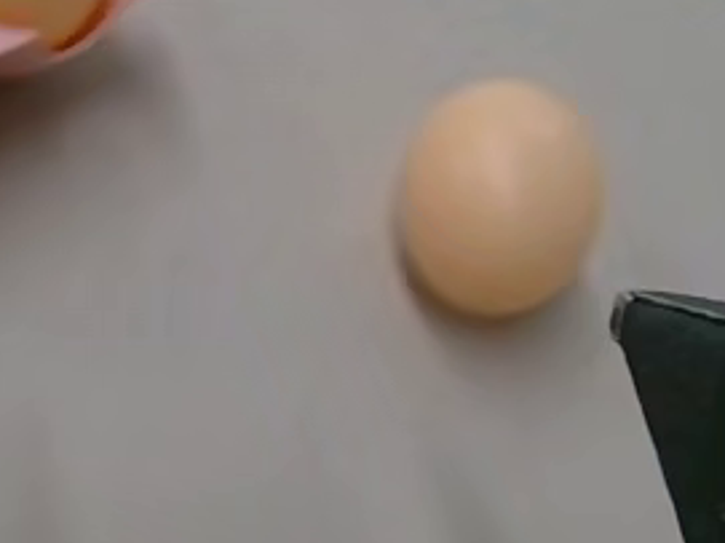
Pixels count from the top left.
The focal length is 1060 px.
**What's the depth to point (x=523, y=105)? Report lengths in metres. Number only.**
0.194

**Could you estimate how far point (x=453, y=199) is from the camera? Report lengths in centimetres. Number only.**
18.4

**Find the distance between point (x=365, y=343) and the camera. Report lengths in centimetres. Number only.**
19.2

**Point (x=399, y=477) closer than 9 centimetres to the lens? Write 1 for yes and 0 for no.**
0

